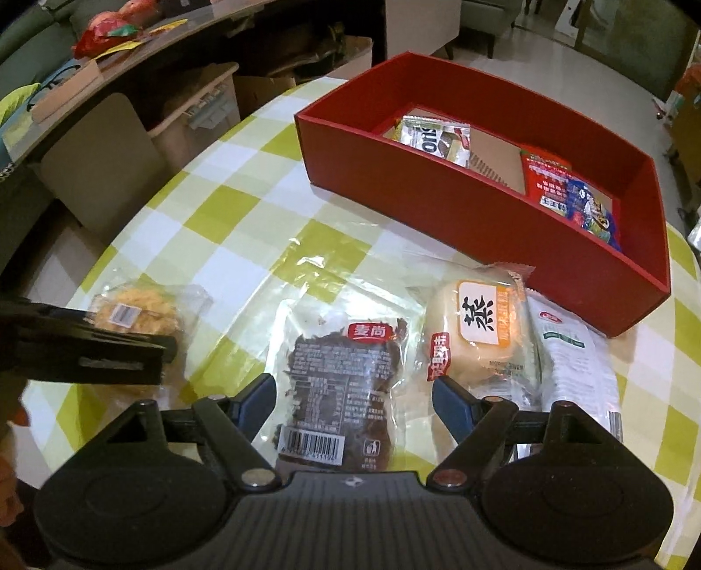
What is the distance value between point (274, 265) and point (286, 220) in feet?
0.139

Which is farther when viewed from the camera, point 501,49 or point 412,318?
point 501,49

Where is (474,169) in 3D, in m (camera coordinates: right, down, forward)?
(0.110, -0.123, 0.264)

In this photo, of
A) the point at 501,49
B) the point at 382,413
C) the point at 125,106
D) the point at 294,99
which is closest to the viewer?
the point at 382,413

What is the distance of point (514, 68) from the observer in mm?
915

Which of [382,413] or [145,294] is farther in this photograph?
[145,294]

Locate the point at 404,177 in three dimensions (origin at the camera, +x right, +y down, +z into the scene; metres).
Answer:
(0.034, -0.083, 0.200)

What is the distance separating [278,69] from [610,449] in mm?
675

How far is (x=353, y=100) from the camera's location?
246 mm

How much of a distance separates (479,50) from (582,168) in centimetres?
122.1

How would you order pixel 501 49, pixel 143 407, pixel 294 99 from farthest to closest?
pixel 501 49 → pixel 294 99 → pixel 143 407

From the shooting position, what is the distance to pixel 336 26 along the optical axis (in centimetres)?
49.5

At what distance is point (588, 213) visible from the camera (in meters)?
0.208

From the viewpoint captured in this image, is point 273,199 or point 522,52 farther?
point 522,52

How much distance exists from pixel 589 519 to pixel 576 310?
0.645 feet

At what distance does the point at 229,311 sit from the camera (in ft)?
0.719

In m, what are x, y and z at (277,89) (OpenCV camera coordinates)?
(-0.125, -0.361, 0.450)

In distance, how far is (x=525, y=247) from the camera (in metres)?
0.183

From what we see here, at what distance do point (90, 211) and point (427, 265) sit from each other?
0.328 metres

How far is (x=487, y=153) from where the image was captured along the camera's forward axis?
0.906ft

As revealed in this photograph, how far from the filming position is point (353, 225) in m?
0.244

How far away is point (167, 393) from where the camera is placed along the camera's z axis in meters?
0.189

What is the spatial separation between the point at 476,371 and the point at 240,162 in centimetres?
28.4
